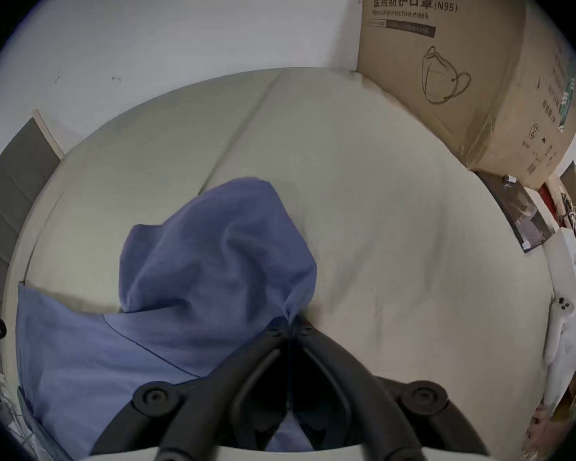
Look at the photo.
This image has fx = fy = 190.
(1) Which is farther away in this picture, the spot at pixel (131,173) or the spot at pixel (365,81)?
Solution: the spot at pixel (365,81)
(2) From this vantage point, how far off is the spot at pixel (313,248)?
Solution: 15.2 cm
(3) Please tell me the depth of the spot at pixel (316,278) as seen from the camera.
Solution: 13.9 cm
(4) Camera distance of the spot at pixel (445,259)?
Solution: 14.3 cm
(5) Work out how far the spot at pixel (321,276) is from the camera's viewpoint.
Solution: 14.0 cm
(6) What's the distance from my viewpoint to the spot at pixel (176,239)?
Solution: 14.6 cm
